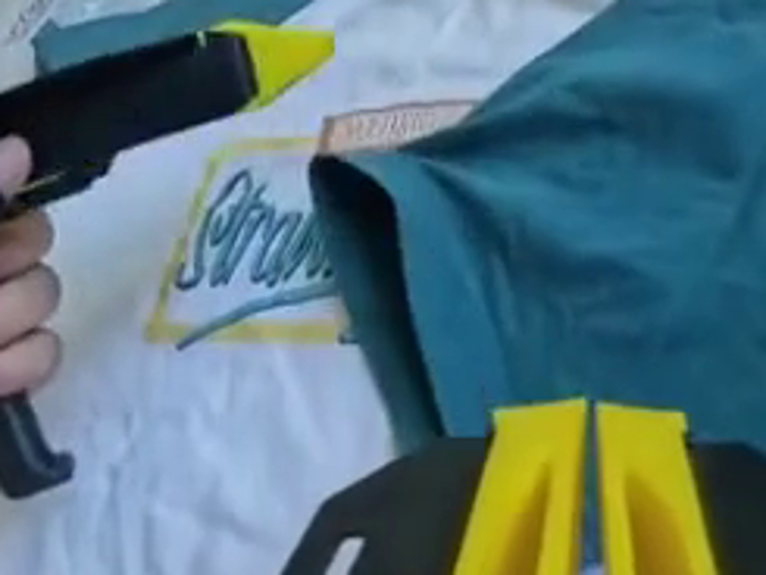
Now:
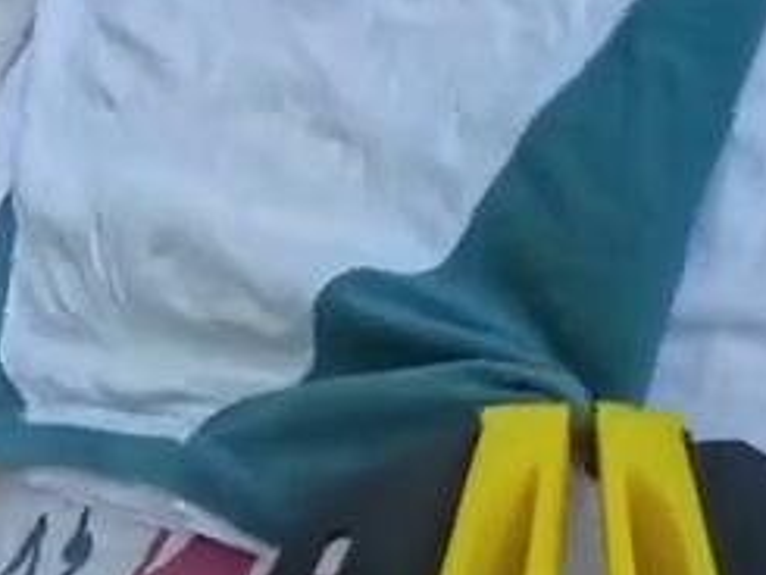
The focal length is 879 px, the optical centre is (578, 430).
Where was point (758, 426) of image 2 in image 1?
out of view
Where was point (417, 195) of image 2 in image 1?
hidden
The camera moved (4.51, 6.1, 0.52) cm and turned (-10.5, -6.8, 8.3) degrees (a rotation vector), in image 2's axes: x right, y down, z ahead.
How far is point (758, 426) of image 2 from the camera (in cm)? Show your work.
Same point in image 1: out of view, so can't triangulate
Estimated depth ≈ 18.5 cm
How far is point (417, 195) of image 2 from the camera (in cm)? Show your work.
Same point in image 1: hidden, so can't triangulate
Estimated depth ≈ 24.7 cm
